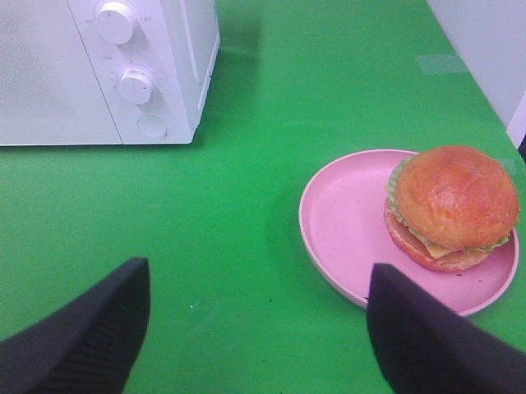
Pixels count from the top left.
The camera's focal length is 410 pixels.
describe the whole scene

Two dark, blurry gripper fingers reach in from the bottom over a green surface. A pink plate holding a burger sits on the right, and a white appliance-like box with round knobs stands at the upper left.

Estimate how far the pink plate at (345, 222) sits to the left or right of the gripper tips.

Right 0.095 meters

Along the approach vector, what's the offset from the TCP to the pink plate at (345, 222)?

0.296 meters

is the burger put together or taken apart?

It's put together, with the top bun sitting on the fillings.

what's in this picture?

A toy-looking burger on a pink plate on a green surface, with a white box with round knobs behind and two dark gripper fingers in front.

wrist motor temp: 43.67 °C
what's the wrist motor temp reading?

43.67 °C

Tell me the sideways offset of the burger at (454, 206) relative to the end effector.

Right 0.160 meters

